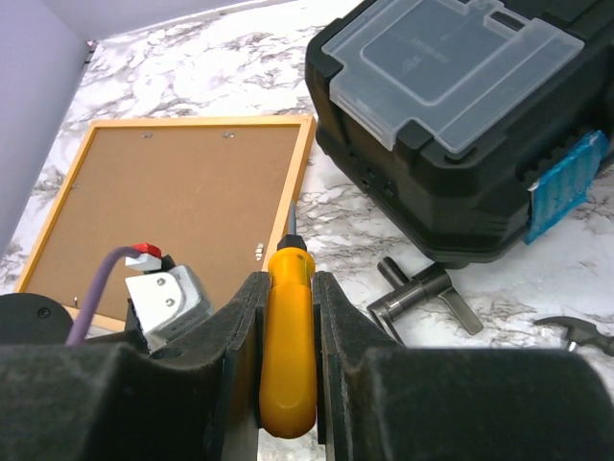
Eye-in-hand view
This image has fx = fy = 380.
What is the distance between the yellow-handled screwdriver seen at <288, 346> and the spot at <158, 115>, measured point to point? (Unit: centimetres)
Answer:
64.5 centimetres
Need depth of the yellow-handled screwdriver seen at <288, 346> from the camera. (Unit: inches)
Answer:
4.1 inches
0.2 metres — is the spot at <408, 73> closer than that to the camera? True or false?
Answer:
false
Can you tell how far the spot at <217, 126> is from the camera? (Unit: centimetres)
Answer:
57.9 centimetres
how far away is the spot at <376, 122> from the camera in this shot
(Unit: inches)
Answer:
9.9 inches
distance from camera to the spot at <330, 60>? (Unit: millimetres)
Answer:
280 millimetres
